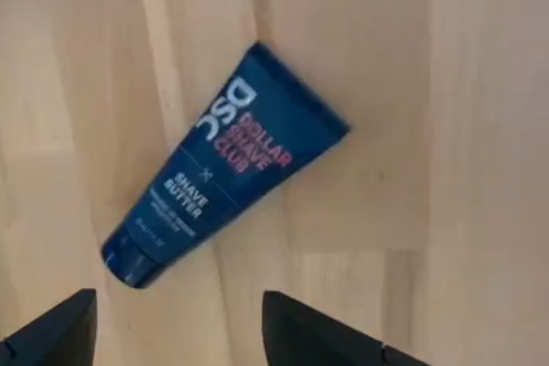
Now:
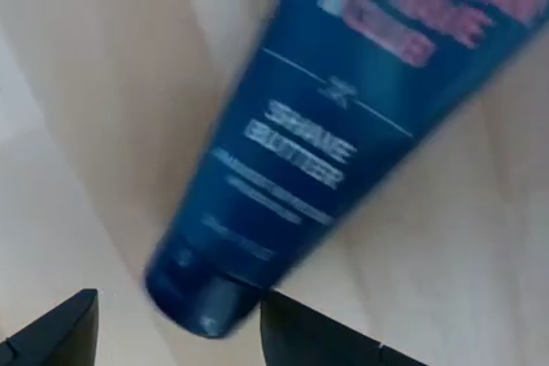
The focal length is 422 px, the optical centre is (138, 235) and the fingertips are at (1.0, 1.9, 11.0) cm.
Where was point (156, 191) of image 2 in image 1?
[122, 200]
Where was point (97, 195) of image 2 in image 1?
[90, 195]
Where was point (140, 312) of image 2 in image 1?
[96, 266]
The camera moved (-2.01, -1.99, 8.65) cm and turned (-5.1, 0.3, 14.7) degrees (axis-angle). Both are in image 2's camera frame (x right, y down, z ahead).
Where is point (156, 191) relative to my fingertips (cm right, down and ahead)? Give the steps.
In image 1: (122, 200)
Lens distortion: small
Corrected for the turn = (122, 200) rotated by (5.1, -0.3, -14.7) degrees = (106, 168)
Disparity in x = 106 - 156 = -50 px
Pixels from centre = 106 - 138 = -32 px
Depth = (focal length × move right - pixels from centre × move ahead) / disparity = (422 × (-2.01) - (-32) × 8.65) / (-50) = (-848.22 - (-276.8)) / (-50) = -571.42 / (-50) = 11.4 cm
Right of the camera = (x - centre x) × depth / focal length = (156 - 138) × 11.4 / 422 = 0.5 cm
Down from the camera = (y - centre y) × depth / focal length = (191 - 235) × 11.4 / 422 = -1.2 cm
From the fingertips = (right, down, depth) - fingertips = (0.5, -1.2, 11.4) - (1.0, 1.9, 11.0) = (-0.5, -3.1, 0.4) cm
Is that point where the fingertips would close? no
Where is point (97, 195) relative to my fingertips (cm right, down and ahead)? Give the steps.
In image 1: (90, 195)
Lens distortion: small
Corrected for the turn = (90, 195) rotated by (5.1, -0.3, -14.7) degrees = (74, 171)
Disparity in y = 171 - 195 = -24 px
Pixels from centre = 171 - 235 = -64 px
Depth = (focal length × move down - pixels from centre × move ahead) / disparity = (422 × (-1.99) - (-64) × 8.65) / (-24) = (-839.78 - (-553.6)) / (-24) = -286.18 / (-24) = 11.9 cm
Right of the camera = (x - centre x) × depth / focal length = (97 - 138) × 11.9 / 422 = -1.2 cm
Down from the camera = (y - centre y) × depth / focal length = (195 - 235) × 11.9 / 422 = -1.1 cm
From the fingertips = (right, down, depth) - fingertips = (-1.2, -1.1, 11.9) - (1.0, 1.9, 11.0) = (-2.2, -3.0, 0.9) cm
Is that point where the fingertips would close? no
